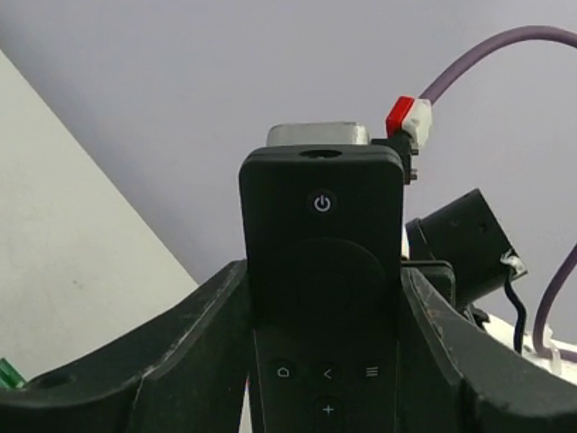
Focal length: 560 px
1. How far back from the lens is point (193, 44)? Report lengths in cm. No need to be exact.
75
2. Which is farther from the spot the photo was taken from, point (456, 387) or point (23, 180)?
point (23, 180)
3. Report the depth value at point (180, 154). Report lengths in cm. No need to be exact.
80
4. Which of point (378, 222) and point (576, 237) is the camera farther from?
point (576, 237)
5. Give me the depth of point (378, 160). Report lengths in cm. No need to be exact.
13
